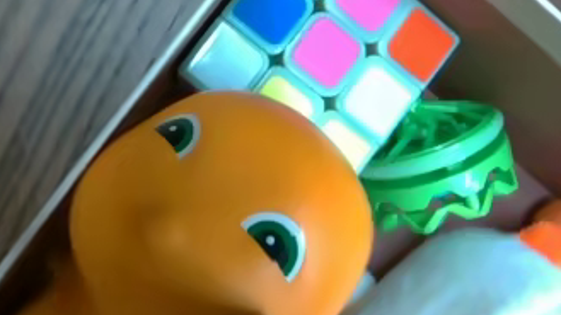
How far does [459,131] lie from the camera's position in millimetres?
174

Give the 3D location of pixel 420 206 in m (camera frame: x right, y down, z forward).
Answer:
(0.042, 0.015, 0.170)

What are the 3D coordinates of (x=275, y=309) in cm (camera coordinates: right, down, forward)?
(-0.1, 2.8, 10.1)

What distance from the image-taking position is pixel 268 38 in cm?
15.0

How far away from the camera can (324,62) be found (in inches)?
6.06

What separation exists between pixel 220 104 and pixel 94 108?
94mm

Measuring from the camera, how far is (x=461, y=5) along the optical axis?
14.7cm

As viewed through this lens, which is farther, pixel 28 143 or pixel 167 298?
pixel 28 143

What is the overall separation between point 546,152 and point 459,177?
0.05m

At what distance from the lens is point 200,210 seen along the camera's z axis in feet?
0.33

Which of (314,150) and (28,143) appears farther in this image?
(28,143)

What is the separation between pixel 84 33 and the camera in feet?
0.62

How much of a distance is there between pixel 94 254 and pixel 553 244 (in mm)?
155

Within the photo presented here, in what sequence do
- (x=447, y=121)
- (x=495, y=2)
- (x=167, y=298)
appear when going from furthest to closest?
(x=447, y=121), (x=495, y=2), (x=167, y=298)

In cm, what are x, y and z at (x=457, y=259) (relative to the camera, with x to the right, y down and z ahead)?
(5.5, 3.2, 17.7)

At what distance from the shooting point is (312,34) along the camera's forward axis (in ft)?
0.50

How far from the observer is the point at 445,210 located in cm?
17.1

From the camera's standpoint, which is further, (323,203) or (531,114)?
(531,114)

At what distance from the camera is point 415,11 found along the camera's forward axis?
15.7 cm

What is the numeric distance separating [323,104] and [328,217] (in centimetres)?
5.3

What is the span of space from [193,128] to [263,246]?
28mm

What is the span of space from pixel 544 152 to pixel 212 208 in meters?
0.14

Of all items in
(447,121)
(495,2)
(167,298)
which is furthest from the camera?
(447,121)
